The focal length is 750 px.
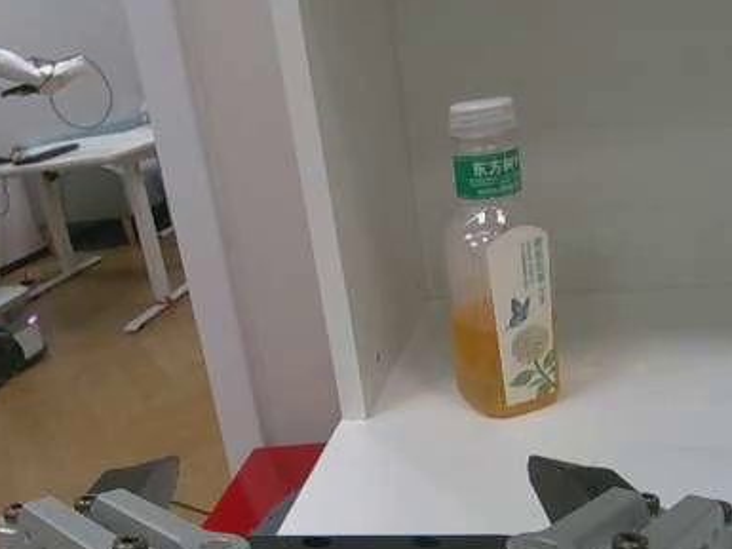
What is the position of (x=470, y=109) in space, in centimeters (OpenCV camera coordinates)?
(6.2, -9.9, 45.9)

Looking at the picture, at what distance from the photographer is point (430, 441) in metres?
0.485

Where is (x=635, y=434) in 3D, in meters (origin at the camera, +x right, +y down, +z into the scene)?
(0.163, 0.097, 0.461)

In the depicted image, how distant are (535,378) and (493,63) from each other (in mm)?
297

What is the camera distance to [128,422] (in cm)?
226.3

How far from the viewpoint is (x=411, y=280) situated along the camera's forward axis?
685 mm

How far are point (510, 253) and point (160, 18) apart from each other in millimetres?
447

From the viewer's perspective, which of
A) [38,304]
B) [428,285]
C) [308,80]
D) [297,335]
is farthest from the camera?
[38,304]

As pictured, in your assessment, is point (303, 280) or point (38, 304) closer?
point (303, 280)

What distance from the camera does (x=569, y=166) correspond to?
2.195 ft

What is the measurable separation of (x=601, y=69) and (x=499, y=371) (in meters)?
0.297

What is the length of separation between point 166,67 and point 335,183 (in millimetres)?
337

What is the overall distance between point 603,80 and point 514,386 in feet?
0.967

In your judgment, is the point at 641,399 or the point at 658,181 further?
the point at 658,181

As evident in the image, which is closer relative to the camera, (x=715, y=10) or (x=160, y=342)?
(x=715, y=10)

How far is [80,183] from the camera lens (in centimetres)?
450.1

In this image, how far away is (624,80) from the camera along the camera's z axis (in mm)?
636

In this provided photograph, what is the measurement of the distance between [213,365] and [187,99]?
0.293 meters

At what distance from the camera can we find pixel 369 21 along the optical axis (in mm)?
595

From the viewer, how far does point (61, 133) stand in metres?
4.194

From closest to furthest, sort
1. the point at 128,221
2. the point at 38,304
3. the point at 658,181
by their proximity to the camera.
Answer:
the point at 658,181 < the point at 38,304 < the point at 128,221

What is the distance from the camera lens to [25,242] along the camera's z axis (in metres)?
4.312

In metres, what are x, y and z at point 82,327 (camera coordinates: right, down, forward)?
(-1.246, 0.234, 3.204)
